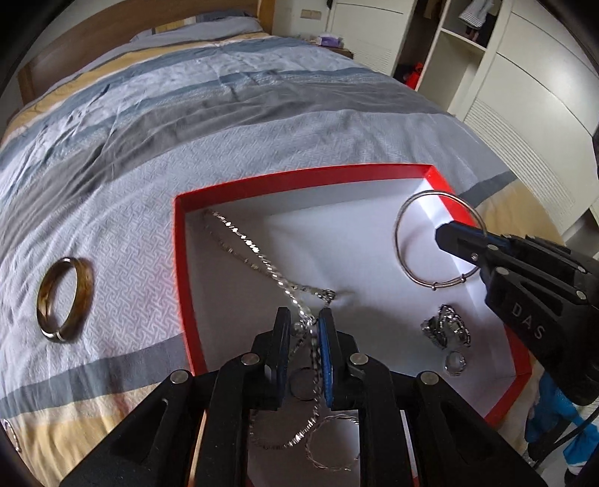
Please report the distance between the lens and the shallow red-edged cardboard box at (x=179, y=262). About 10.4 cm from the camera.
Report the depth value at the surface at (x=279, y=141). Close to 20.9 cm.
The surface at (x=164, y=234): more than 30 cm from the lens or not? no
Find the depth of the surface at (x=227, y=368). I'd estimate 6.8 cm.
